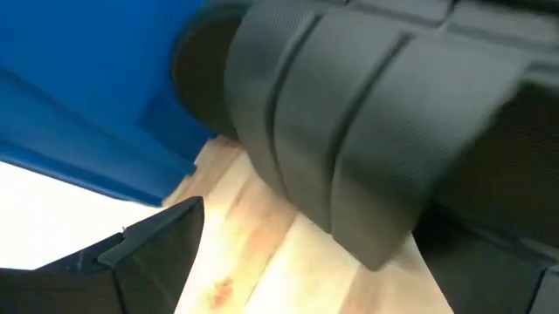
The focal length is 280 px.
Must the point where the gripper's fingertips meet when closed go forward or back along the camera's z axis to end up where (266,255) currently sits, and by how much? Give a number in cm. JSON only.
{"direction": "forward", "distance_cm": 6.5}

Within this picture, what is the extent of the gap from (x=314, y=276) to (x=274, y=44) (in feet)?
0.42

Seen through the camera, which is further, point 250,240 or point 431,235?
point 250,240

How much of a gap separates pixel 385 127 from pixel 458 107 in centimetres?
1.9

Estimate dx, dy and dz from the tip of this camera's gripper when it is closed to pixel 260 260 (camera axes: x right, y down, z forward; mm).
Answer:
(-23, 43, 64)

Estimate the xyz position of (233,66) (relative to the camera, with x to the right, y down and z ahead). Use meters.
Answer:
(-0.020, -0.038, 0.116)

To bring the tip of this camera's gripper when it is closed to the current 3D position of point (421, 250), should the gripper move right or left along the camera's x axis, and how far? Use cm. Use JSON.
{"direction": "right", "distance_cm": 3.9}

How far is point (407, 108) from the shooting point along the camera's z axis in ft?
0.27

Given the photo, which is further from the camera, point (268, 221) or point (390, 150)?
point (268, 221)

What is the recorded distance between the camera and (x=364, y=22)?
0.300 ft

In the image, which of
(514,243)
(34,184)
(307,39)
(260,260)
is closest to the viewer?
(514,243)

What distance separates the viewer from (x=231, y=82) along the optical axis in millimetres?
119

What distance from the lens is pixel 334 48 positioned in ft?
0.30

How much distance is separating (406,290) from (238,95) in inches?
5.13

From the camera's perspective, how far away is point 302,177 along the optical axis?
0.12 meters

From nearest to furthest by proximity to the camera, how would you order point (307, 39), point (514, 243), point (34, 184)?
point (514, 243) → point (307, 39) → point (34, 184)

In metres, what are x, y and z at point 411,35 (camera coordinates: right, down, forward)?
(0.040, -0.038, 0.086)

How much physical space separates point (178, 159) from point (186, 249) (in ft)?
0.37

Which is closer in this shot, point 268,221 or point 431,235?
point 431,235

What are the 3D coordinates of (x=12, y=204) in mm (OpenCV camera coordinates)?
(-238, 40, 247)

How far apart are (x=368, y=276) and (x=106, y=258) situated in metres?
0.14

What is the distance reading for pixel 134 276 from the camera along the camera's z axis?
0.212 ft

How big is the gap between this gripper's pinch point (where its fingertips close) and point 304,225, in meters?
0.07

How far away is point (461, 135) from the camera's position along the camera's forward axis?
0.07 m

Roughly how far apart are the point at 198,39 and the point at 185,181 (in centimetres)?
10.9

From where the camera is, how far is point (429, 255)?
9.4cm

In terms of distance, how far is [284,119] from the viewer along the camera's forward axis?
10.5 cm
